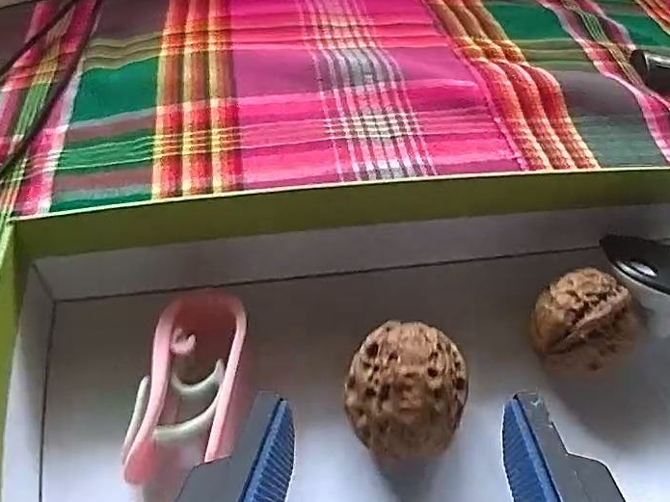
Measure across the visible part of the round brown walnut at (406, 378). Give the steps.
Actual size ≈ 3.0 cm
Opposite edges: (402, 459), (410, 322)
Apparent size = √((410 - 402)² + (459 - 322)²) = 137 px
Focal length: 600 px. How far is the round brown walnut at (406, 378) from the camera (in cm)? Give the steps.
Distance from the camera = focal length · actual size / apparent size = 600 · 3.0 / 137 = 13.1 cm
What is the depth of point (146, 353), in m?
0.144
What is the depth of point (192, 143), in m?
0.195
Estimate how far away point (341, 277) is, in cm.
16.5
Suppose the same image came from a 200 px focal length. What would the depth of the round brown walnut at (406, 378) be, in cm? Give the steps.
Distance from the camera = focal length · actual size / apparent size = 200 · 3.0 / 137 = 4.4 cm
